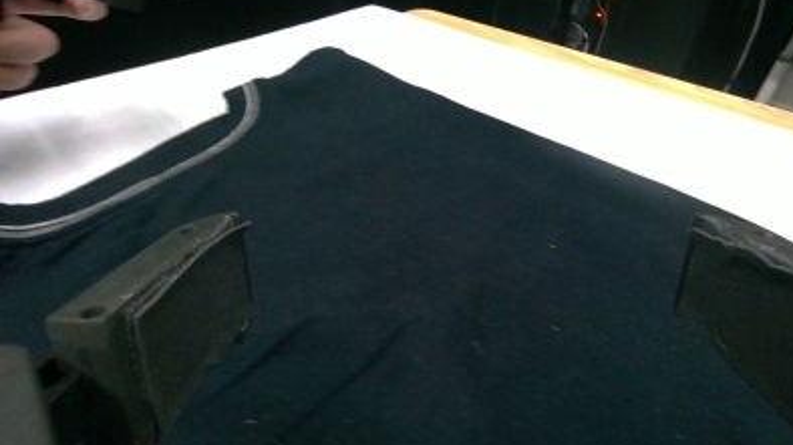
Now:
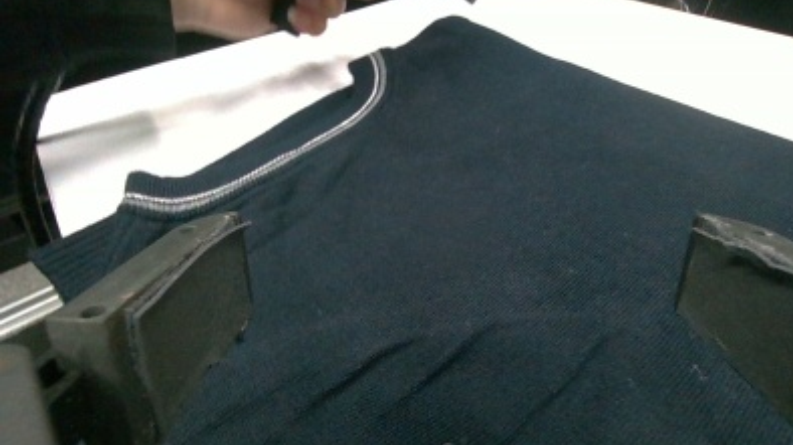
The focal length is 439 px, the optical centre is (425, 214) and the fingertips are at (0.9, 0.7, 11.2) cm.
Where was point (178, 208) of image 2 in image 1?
[28, 234]
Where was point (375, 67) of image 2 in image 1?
[248, 96]
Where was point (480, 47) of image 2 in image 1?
[351, 77]
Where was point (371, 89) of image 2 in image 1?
[242, 117]
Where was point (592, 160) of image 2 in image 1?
[433, 176]
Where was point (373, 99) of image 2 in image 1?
[243, 126]
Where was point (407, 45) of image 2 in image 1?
[281, 75]
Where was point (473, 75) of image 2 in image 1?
[342, 103]
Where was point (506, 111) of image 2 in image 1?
[367, 135]
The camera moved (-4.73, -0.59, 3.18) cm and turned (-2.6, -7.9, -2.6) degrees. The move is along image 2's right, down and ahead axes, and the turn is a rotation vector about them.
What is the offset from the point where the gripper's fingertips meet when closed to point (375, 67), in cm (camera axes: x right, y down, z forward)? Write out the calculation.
Same point in image 1: (248, 96)
Lens distortion: small
Without the rotation = (248, 96) rotated by (2.6, 7.9, 2.6) degrees = (319, 74)
Disparity in x = 319 − 375 = -56 px
Pixels from centre = 319 − 425 = -106 px
Depth = (focal length × move right − pixels from centre × move ahead) ÷ disparity = (439 × (-4.73) − (-106) × 3.18) ÷ (-56) = (-2076.47 − (-337.08)) ÷ (-56) = -1739.39 ÷ (-56) = 31.1 cm
Right of the camera = (x − centre x) × depth ÷ focal length = (375 − 425) × 31.1 ÷ 439 = -3.5 cm
Down from the camera = (y − centre y) × depth ÷ focal length = (67 − 214) × 31.1 ÷ 439 = -10.4 cm
From the fingertips = (right, down, depth) − fingertips = (-3.5, -10.4, 31.1) − (0.9, 0.7, 11.2) = (-4.4, -11.1, 19.9) cm
Between the fingers? no
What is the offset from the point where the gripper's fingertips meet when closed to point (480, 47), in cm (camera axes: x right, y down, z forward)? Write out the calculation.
Same point in image 1: (351, 77)
Lens distortion: small
Without the rotation = (351, 77) rotated by (2.6, 7.9, 2.6) degrees = (418, 55)
Disparity in x = 418 − 480 = -62 px
Pixels from centre = 418 − 425 = -7 px
Depth = (focal length × move right − pixels from centre × move ahead) ÷ disparity = (439 × (-4.73) − (-7) × 3.18) ÷ (-62) = (-2076.47 − (-22.26)) ÷ (-62) = -2054.21 ÷ (-62) = 33.1 cm
Right of the camera = (x − centre x) × depth ÷ focal length = (480 − 425) × 33.1 ÷ 439 = 4.1 cm
Down from the camera = (y − centre y) × depth ÷ focal length = (47 − 214) × 33.1 ÷ 439 = -12.6 cm
From the fingertips = (right, down, depth) − fingertips = (4.1, -12.6, 33.1) − (0.9, 0.7, 11.2) = (3.2, -13.3, 21.9) cm
Between the fingers? no
